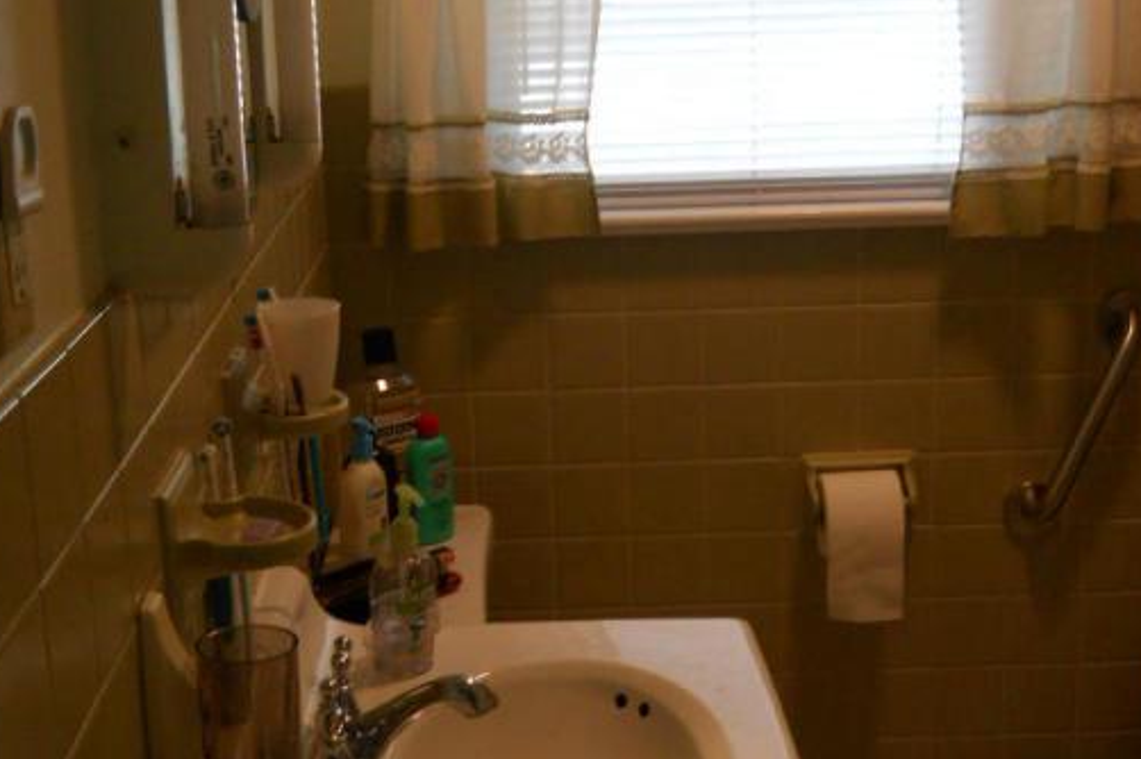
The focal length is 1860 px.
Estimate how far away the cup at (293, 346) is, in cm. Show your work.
Edges: (305, 296), (305, 411)
Physical size ≈ 10.1 cm
Size in pixels = 411 − 296 = 115 px
Distance from the camera = focal length × physical size ÷ size in pixels = 1860 × 10.1 ÷ 115 = 163.4 cm
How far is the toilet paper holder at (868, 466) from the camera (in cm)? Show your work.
Edges: (805, 489), (918, 483)
Physical size ≈ 15.9 cm
Size in pixels = √((918 − 805)² + (489 − 483)²) = 113 px
Distance from the camera = focal length × physical size ÷ size in pixels = 1860 × 15.9 ÷ 113 = 261.7 cm
